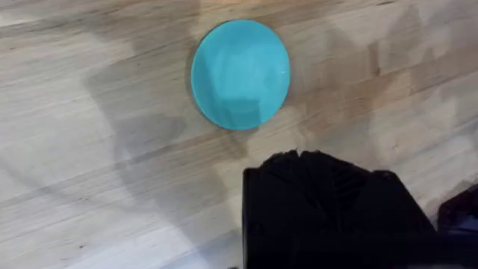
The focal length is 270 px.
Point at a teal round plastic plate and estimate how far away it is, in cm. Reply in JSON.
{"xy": [241, 66], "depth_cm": 28.9}
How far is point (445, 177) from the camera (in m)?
0.503
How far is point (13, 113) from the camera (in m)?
0.230
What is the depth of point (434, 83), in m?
0.420
